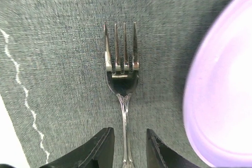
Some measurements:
Which of these is nearer to the robot's fingertips: the fork at (122, 108) or the purple plate at (241, 88)? -> The fork.
